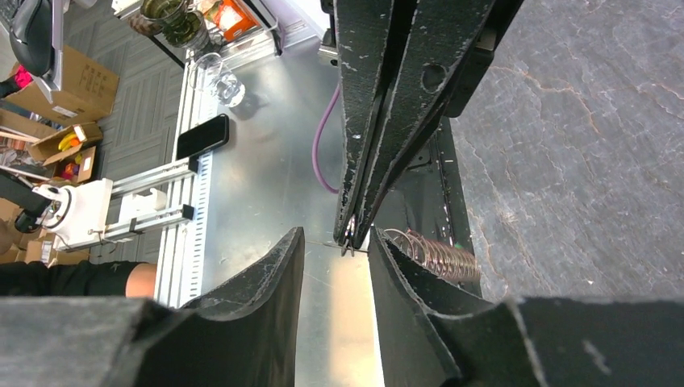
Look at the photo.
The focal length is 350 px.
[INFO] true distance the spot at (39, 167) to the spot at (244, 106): 2.517 m
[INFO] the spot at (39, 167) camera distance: 2.411 m
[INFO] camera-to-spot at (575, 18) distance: 0.520 m
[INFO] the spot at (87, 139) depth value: 2.365 m
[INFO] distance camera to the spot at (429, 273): 0.094 m
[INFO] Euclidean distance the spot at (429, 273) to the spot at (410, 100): 0.060 m
